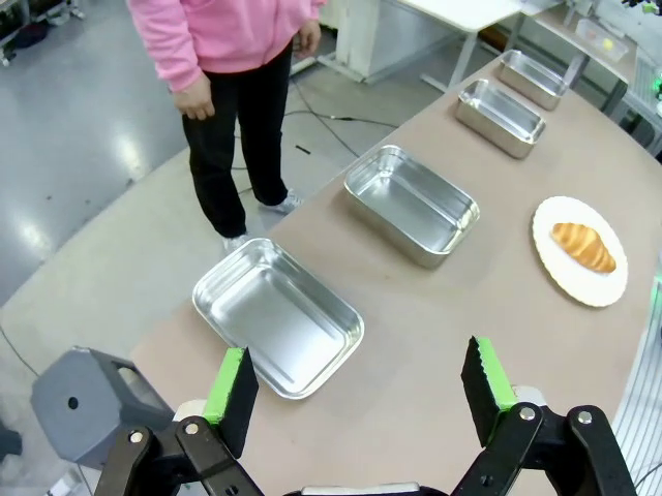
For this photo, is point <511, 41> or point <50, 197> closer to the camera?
point <50, 197>
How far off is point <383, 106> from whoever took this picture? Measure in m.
about 2.09 m
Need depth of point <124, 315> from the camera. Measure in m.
about 1.38 m
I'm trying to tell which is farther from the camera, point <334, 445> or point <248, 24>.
point <248, 24>
